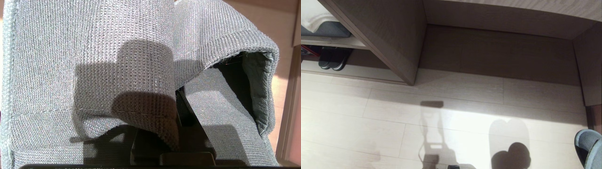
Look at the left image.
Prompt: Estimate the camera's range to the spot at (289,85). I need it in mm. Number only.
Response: 589

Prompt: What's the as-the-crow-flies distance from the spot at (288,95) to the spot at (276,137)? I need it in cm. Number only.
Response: 17.3

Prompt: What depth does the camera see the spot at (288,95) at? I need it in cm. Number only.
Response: 58.5

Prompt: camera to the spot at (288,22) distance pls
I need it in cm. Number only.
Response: 61.0

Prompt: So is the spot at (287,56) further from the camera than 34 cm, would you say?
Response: yes

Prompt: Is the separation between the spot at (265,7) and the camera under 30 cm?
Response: no

